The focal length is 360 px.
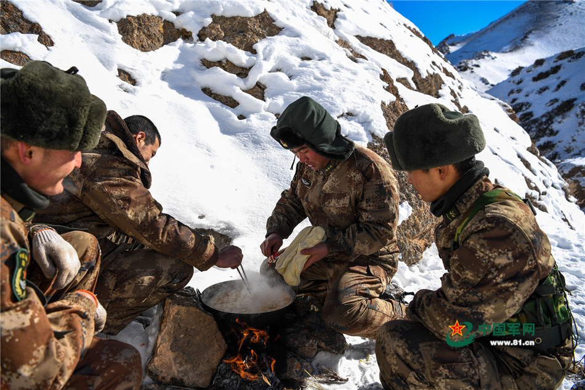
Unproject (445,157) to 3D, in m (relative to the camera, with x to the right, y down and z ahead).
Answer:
(0.83, -0.20, 1.98)

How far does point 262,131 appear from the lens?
551 centimetres

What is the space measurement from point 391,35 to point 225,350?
8412mm

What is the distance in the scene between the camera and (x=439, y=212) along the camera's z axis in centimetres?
211

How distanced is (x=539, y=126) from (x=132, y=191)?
2715 centimetres

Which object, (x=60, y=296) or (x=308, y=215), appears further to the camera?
(x=308, y=215)

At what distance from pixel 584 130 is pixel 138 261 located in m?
25.9

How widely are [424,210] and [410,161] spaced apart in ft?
10.4

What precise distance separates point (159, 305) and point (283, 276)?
3.17 ft

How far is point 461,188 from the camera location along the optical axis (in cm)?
203

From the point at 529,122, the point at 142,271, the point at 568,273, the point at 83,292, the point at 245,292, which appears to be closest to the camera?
the point at 83,292

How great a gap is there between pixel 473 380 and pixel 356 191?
1.51m

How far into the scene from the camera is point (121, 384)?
1.82 m

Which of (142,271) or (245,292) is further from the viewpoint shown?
(245,292)

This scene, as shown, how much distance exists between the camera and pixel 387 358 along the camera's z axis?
212 centimetres

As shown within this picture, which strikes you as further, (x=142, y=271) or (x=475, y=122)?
(x=142, y=271)

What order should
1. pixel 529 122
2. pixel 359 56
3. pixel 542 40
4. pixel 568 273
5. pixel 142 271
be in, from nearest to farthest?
pixel 142 271 < pixel 568 273 < pixel 359 56 < pixel 529 122 < pixel 542 40

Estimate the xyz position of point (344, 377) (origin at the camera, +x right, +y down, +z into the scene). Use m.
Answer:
(0.37, 1.31, 2.60)

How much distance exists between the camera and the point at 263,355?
254 cm

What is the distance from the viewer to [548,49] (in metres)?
45.0

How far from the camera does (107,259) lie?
243cm

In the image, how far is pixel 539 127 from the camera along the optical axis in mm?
23172

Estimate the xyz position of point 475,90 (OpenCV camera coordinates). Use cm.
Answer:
(682, -388, 1356)
